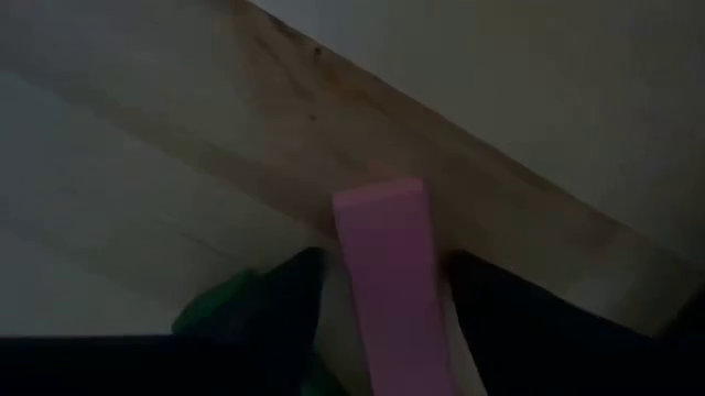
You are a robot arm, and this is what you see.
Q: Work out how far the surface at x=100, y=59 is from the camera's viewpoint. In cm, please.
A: 9.0 centimetres
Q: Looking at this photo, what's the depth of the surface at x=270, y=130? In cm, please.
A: 9.5 centimetres
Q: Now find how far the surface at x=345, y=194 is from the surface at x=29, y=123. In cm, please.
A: 8.6 centimetres
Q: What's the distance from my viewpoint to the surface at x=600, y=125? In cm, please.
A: 9.6 centimetres
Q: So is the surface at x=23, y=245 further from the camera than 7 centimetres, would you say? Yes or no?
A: yes
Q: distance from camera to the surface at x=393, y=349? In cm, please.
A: 10.1 centimetres
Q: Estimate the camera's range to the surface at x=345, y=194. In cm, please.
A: 9.8 centimetres
